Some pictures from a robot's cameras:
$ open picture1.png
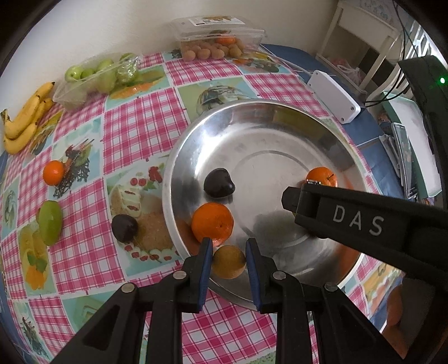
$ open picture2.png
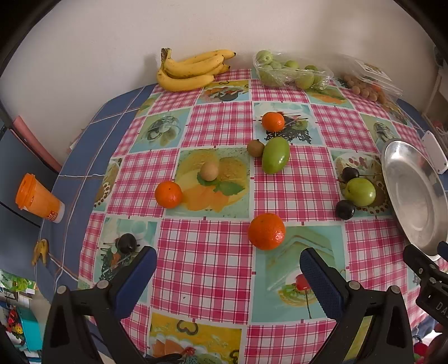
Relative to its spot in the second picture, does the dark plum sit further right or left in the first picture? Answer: right
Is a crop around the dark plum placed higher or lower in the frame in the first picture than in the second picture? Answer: higher
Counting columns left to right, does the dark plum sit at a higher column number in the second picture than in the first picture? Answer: no
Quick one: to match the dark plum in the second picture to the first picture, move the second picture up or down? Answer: up
